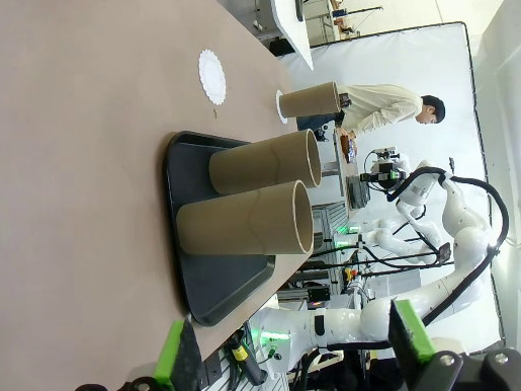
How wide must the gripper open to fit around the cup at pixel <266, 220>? Something like 0.072m.
